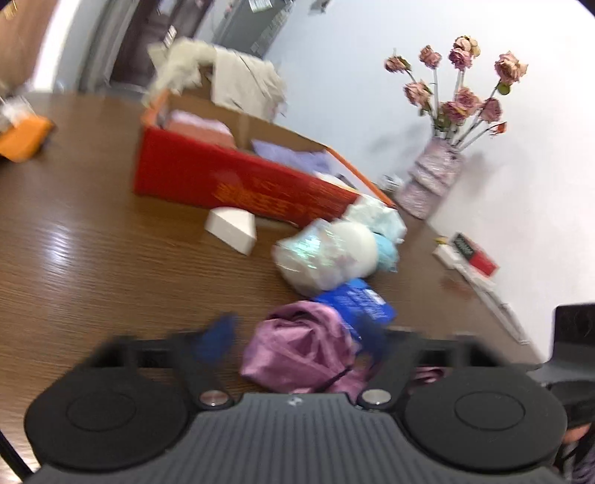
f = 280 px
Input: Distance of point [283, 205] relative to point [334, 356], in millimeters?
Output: 200
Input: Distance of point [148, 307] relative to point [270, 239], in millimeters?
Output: 154
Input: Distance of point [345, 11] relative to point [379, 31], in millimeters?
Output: 515
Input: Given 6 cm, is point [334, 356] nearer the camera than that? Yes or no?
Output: no
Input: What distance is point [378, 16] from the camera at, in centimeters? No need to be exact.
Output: 106
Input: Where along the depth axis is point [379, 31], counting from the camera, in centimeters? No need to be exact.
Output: 106
